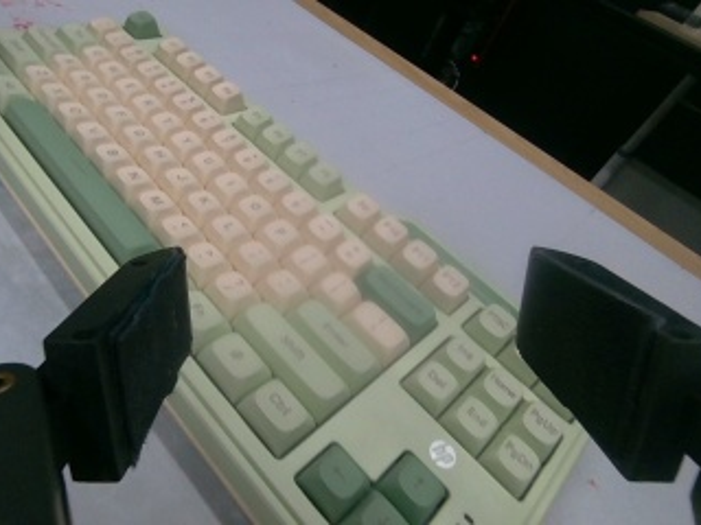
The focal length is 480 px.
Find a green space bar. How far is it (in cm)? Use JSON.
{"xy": [104, 211], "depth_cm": 19.8}
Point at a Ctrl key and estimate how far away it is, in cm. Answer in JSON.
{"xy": [277, 416], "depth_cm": 15.7}
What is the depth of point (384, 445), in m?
0.167
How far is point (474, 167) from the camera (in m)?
0.394
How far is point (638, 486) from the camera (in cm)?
21.8
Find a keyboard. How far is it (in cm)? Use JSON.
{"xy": [364, 410], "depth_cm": 17.4}
